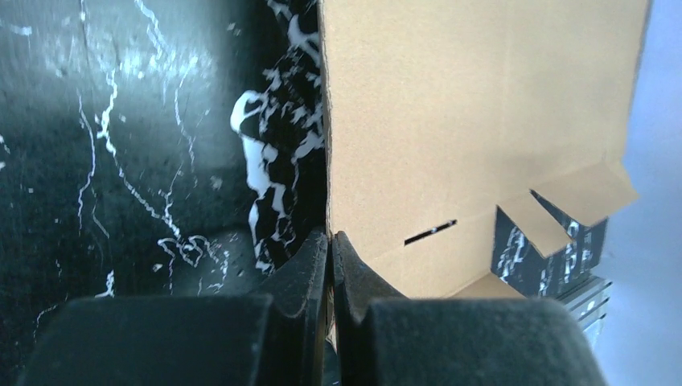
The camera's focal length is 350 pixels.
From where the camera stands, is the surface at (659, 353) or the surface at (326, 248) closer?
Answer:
surface at (326, 248)
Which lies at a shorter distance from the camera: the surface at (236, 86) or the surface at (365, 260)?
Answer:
surface at (236, 86)
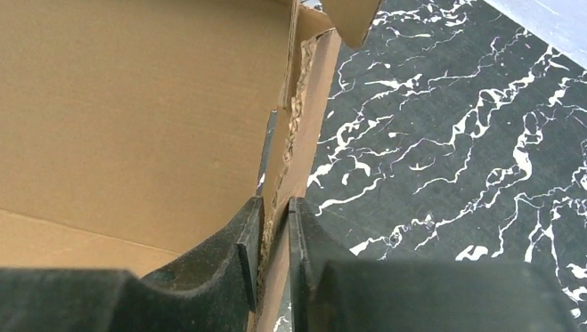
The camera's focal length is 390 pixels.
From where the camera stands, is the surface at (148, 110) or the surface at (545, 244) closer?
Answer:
surface at (148, 110)
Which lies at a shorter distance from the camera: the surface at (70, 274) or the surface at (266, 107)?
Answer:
surface at (70, 274)
